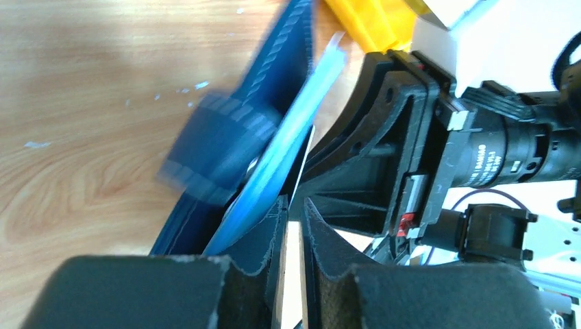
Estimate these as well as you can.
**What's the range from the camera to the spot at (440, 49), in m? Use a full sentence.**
The range from the camera to the spot at (440, 49) is 0.146 m.

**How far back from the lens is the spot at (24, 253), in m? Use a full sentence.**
From where the picture was taken, the spot at (24, 253) is about 0.114 m away.

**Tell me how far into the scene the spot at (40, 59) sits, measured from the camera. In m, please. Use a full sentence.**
From where the picture was taken, the spot at (40, 59) is about 0.111 m away.

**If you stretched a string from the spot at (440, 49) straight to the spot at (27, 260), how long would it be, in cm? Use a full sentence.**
The distance of the spot at (440, 49) from the spot at (27, 260) is about 20.4 cm.

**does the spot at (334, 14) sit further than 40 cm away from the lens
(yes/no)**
No.

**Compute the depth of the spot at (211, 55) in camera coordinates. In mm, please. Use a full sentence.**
The depth of the spot at (211, 55) is 167 mm.

